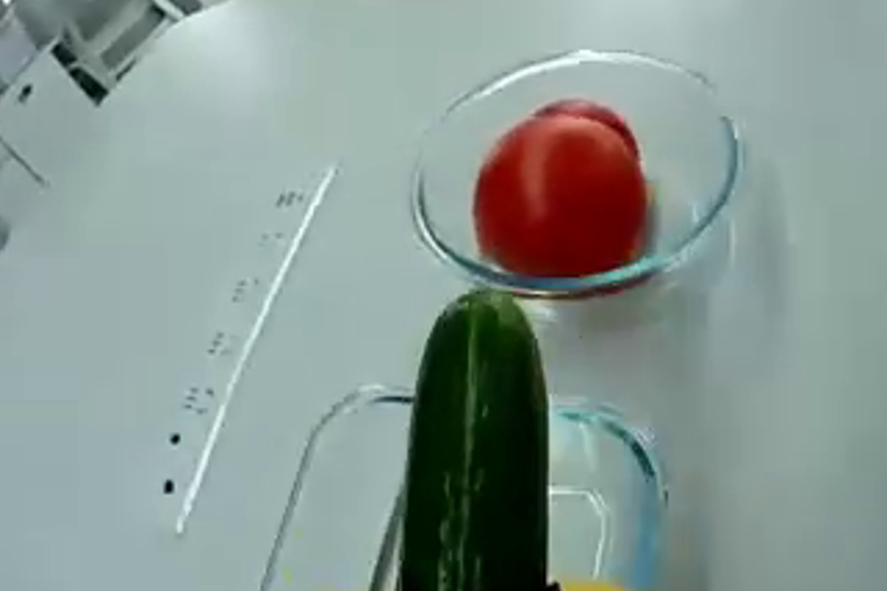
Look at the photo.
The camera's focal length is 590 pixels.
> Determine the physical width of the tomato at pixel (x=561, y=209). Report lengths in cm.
7.3
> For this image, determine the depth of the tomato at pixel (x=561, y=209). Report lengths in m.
0.227
